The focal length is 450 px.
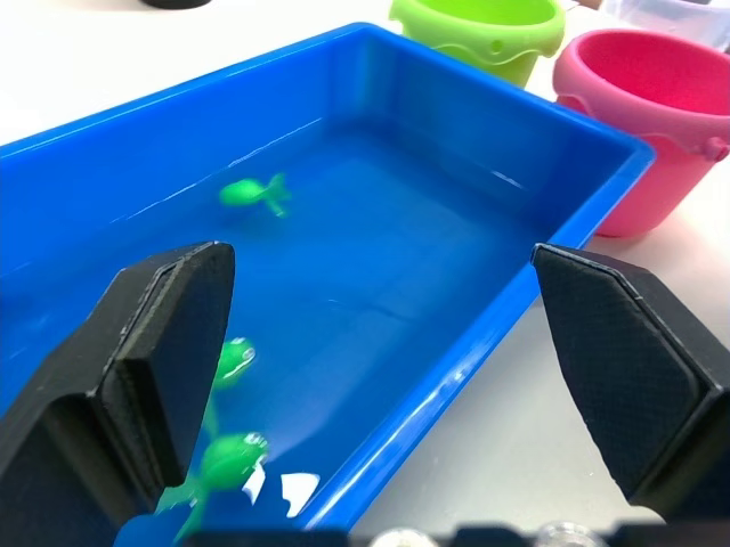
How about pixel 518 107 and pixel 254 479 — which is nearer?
pixel 254 479

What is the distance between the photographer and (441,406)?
11.6cm

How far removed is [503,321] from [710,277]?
0.207m

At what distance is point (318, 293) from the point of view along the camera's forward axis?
0.212 metres

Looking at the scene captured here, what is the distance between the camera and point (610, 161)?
0.715 ft

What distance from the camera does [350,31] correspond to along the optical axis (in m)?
0.266

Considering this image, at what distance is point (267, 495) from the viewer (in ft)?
0.493

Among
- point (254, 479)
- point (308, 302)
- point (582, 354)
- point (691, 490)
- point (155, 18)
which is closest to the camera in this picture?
point (691, 490)

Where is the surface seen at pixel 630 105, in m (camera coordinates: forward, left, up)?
(0.216, -0.130, 0.081)

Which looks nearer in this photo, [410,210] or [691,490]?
[691,490]

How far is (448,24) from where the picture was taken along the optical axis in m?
0.260

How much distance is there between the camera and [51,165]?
18.6 cm

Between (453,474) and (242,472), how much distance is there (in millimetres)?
75

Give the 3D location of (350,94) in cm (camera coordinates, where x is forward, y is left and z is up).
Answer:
(29.5, 0.9, 11.7)

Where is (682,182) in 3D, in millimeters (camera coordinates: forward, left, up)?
(235, -170, 47)

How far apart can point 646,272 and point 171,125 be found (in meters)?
0.211

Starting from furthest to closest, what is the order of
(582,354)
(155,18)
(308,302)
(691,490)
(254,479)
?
(155,18) > (308,302) > (254,479) > (582,354) > (691,490)

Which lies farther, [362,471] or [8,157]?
[8,157]

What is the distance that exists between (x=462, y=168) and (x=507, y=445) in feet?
0.542

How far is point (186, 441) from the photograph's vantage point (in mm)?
70

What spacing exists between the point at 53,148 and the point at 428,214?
184 millimetres

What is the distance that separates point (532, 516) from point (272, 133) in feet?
0.754

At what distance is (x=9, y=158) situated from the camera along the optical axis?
17.4cm
